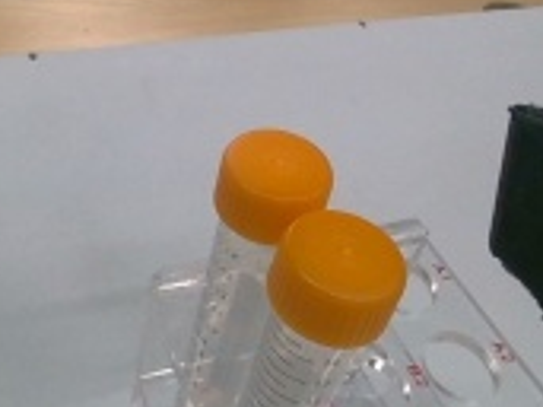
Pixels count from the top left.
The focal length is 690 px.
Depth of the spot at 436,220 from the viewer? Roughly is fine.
0.31 m
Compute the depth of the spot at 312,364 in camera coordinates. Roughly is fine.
0.12 m
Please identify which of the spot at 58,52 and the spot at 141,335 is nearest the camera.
the spot at 141,335
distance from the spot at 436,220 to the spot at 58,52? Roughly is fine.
0.20 m
